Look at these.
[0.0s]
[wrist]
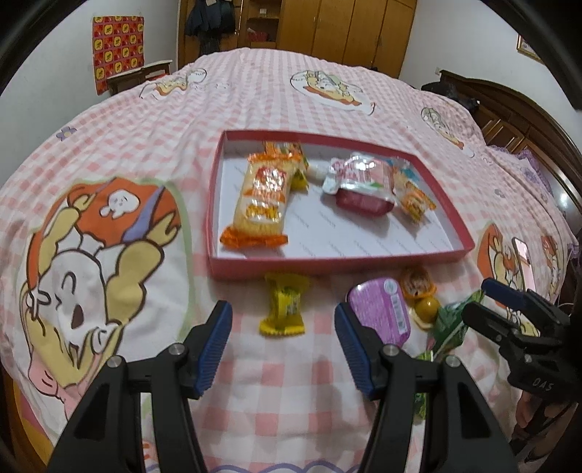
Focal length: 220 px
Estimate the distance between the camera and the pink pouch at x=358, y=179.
Depth: 205 millimeters.
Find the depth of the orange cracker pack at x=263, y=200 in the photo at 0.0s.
Estimated at 173 millimeters.
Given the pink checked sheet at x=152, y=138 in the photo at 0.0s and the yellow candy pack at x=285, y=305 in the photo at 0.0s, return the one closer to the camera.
That's the yellow candy pack.
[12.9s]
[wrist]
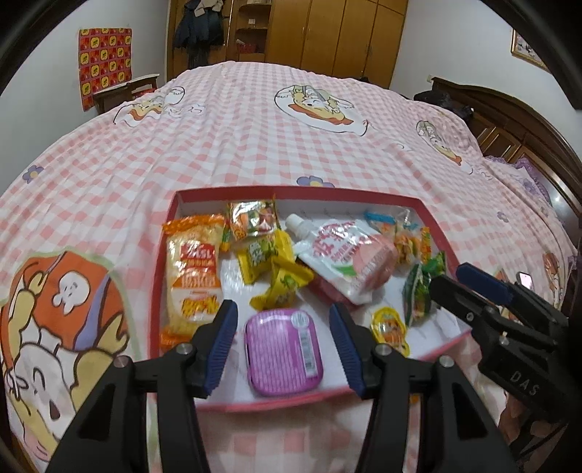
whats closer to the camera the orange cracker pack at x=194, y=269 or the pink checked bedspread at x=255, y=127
Pretty sure it's the orange cracker pack.
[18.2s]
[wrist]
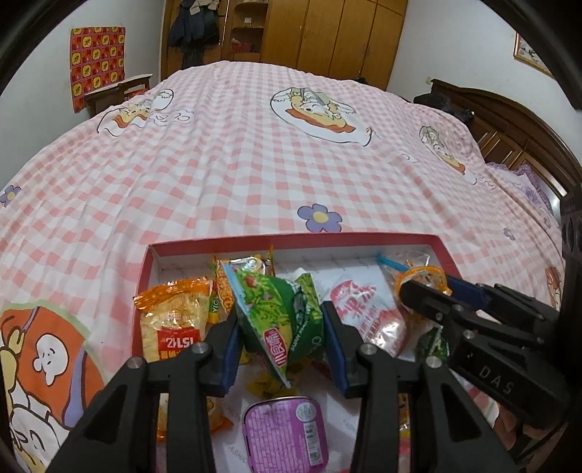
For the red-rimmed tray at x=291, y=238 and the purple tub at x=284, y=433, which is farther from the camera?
The red-rimmed tray is more distant.
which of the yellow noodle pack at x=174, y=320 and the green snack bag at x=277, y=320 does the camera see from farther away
The yellow noodle pack lies farther out.
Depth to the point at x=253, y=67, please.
Its depth is about 622 millimeters.
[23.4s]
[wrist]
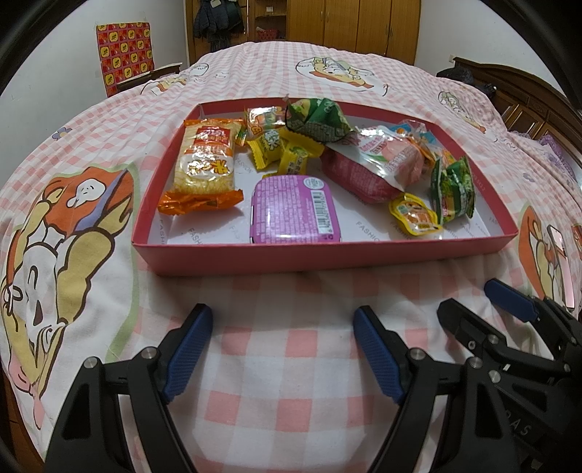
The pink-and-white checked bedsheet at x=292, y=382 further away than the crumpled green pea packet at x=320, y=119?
No.
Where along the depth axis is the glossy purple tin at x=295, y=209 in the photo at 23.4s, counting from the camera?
That's 119 millimeters.
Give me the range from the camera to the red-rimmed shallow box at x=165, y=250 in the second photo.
Its depth is about 150 millimeters.
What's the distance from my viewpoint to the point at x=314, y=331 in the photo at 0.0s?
It's 156 millimeters away.
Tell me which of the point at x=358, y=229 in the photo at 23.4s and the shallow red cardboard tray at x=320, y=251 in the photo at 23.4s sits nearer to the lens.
The shallow red cardboard tray at x=320, y=251 in the photo at 23.4s is the nearer one.
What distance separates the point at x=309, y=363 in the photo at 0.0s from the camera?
Roughly 141 millimeters.
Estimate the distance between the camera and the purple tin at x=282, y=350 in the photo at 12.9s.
The depth is 131 millimeters.
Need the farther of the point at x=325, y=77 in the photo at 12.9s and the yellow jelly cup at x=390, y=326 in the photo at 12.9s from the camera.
The point at x=325, y=77 in the photo at 12.9s, I'd say.
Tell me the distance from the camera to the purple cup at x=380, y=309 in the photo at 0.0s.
It's roughly 152 millimeters from the lens.
